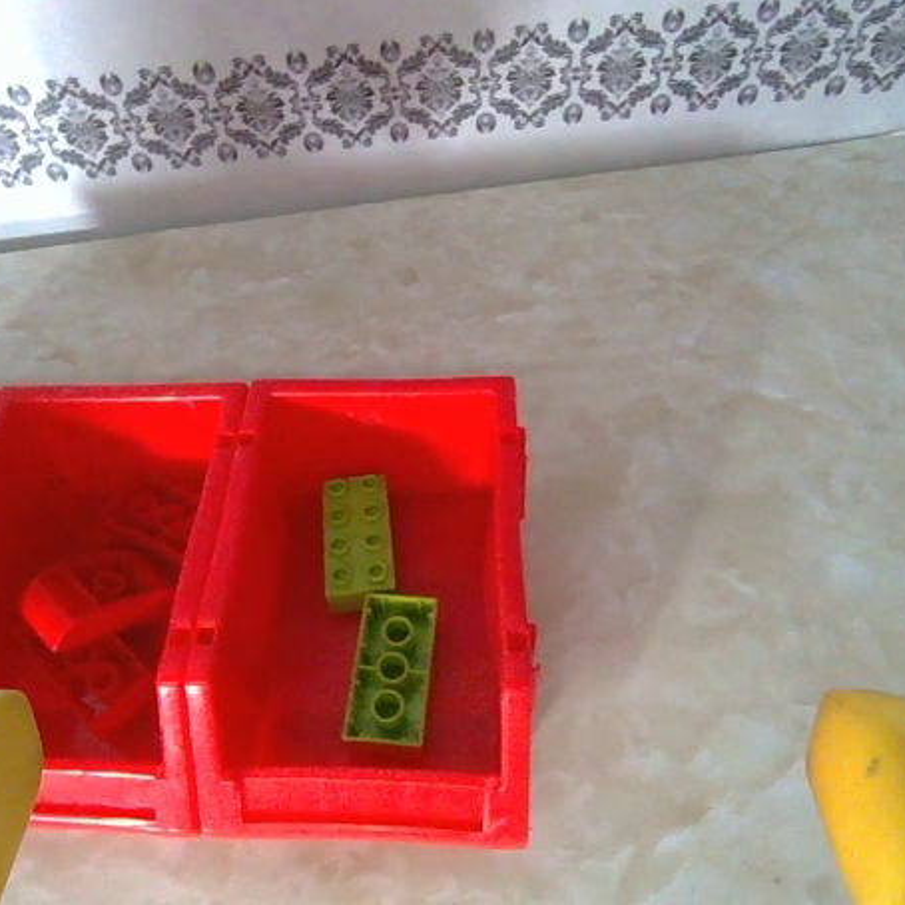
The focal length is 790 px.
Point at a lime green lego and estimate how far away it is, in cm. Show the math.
Location: (387, 704)
Opposite edges: (382, 742), (398, 597)
Size in the image = √((398 − 382)² + (742 − 597)²) = 146 px
Actual size ≈ 6.1 cm
Depth = focal length × actual size ÷ size in the image = 790 × 6.1 ÷ 146 = 33.0 cm
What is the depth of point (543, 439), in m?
0.422
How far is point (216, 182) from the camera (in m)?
0.554
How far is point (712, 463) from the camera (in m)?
0.403
